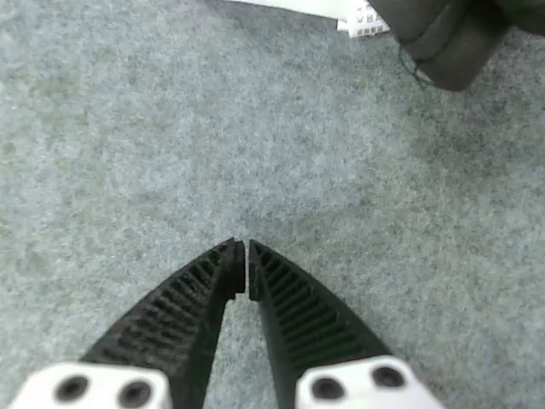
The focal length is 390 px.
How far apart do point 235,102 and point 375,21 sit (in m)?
0.054

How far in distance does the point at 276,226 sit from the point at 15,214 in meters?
0.090

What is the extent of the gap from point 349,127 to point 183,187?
6.3 centimetres

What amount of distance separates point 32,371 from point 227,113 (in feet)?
0.364

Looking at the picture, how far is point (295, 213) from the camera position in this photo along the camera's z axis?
13.7 centimetres

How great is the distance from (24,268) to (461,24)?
5.78 inches

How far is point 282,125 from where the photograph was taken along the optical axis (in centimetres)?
13.9

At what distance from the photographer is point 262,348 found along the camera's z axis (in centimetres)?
13.4

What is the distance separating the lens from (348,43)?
142 millimetres

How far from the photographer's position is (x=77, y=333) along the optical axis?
133mm

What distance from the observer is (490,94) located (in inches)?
5.61

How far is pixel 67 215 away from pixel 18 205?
0.69 inches

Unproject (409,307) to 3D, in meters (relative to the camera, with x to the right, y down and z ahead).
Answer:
(0.049, 0.038, 0.136)

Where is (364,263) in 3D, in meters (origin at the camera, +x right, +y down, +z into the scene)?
(0.034, 0.022, 0.137)

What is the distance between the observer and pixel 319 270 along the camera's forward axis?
136mm

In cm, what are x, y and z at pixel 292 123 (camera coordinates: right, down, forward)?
(0.9, -2.7, 13.9)

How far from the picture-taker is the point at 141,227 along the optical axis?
0.444 ft

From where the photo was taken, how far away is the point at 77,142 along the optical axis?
13.7 centimetres
